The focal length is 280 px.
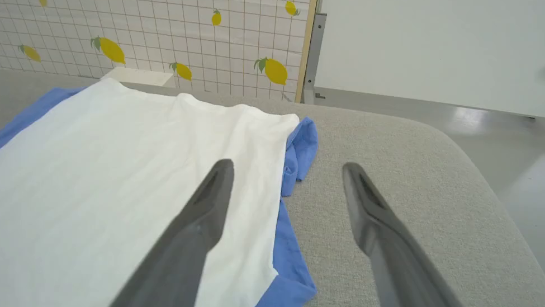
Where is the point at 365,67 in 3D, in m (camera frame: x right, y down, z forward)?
(0.373, -0.344, 1.088)

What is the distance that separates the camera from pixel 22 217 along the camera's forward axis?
0.879ft

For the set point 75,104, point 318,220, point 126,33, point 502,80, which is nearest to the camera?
point 318,220

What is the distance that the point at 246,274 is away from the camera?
0.231 m

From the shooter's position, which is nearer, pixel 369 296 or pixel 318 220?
pixel 369 296

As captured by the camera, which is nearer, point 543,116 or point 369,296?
point 369,296

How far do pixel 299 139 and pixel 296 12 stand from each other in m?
0.627

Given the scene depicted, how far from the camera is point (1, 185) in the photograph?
0.963 feet

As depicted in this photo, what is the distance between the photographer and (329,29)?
3.298 ft

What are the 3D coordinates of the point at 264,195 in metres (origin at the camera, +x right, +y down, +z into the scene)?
(-0.009, 0.044, 0.289)

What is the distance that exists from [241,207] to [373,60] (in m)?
0.983

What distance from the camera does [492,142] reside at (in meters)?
1.113

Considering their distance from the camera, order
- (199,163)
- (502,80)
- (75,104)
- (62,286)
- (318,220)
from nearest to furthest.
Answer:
(62,286)
(318,220)
(199,163)
(75,104)
(502,80)

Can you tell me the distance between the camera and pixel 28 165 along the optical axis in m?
0.315

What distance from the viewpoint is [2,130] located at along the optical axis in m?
0.355

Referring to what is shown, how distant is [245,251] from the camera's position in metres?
0.250

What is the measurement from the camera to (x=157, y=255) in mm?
67

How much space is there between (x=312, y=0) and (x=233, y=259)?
0.804 metres

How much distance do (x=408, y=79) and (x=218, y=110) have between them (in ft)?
3.124

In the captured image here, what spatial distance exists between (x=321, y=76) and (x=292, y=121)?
2.532 ft

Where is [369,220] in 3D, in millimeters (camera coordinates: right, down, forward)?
(28, 20, 81)

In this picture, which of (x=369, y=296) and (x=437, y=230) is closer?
(x=369, y=296)

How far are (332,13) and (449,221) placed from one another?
869 mm
